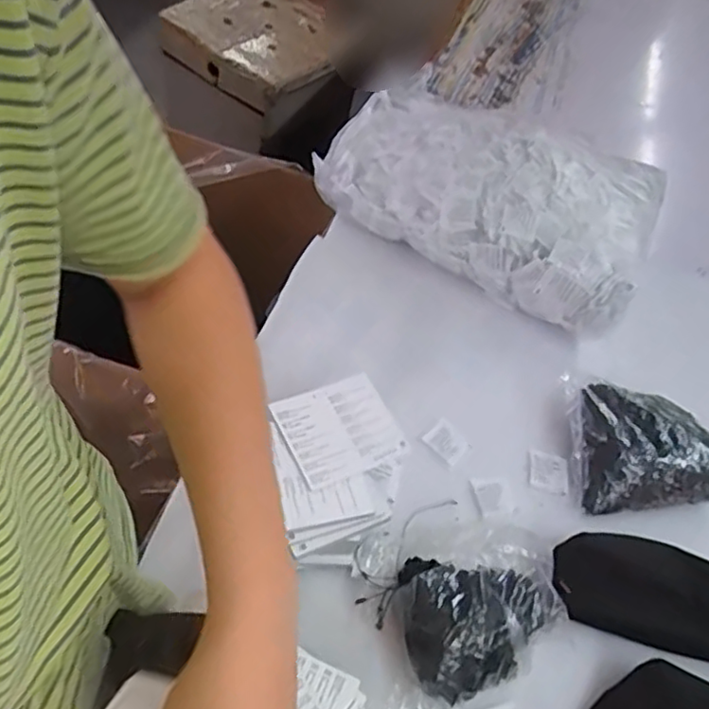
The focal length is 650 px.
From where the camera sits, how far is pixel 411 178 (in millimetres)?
796

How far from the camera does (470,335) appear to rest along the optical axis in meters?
0.781

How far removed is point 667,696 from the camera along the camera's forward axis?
51.7 centimetres

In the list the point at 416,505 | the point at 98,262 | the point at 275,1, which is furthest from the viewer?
the point at 275,1

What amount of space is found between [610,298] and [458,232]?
18.5 cm

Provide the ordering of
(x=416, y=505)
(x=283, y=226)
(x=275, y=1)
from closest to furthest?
(x=416, y=505), (x=283, y=226), (x=275, y=1)

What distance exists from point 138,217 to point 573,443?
0.504 metres

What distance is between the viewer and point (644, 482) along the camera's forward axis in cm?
64.3

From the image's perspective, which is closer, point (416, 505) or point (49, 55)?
point (49, 55)

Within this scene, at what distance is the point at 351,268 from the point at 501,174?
0.696 feet

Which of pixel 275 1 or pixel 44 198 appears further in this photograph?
pixel 275 1

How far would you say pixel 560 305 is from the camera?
744 mm

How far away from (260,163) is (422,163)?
46.2 centimetres

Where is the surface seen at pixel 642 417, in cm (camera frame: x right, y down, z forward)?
(28.8, 6.4, 65.3)

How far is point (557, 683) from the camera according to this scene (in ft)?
1.741

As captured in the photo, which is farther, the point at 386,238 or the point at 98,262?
the point at 386,238

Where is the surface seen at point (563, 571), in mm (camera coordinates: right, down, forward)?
(185, 192, 577)

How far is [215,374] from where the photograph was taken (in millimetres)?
349

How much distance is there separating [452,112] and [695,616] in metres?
0.666

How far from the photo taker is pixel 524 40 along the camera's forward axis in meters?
1.307

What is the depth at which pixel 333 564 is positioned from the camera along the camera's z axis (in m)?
0.560

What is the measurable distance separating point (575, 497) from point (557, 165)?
403mm

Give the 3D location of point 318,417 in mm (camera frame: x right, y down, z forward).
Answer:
(-32, 56, 576)
